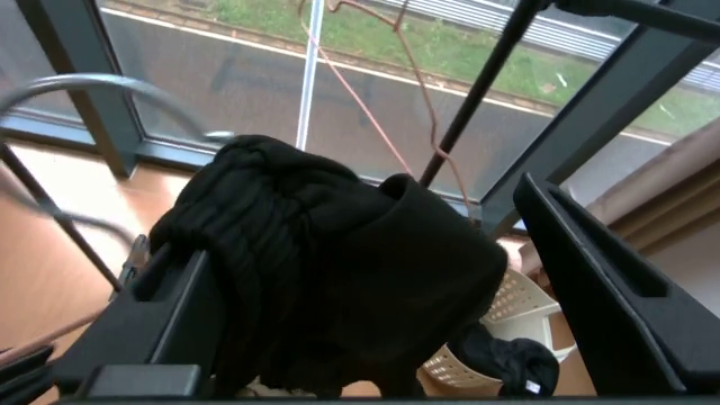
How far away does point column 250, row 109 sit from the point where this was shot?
It's about 129.2cm away.

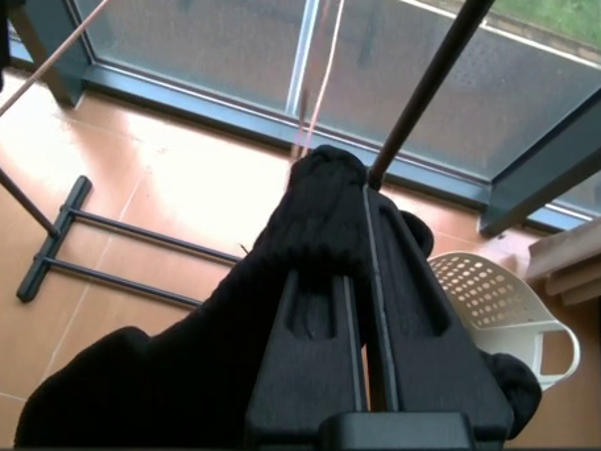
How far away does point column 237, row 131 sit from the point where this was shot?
It's about 145.4cm away.

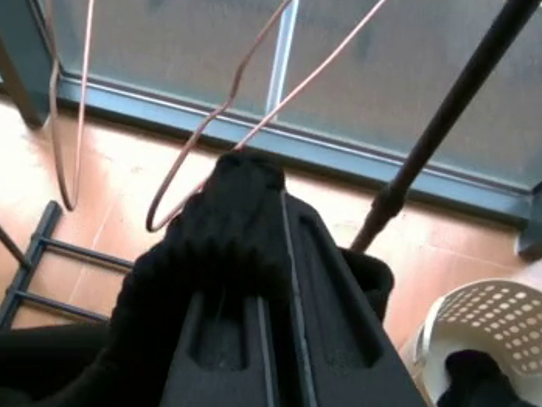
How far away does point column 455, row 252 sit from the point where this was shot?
It's about 146.0cm away.

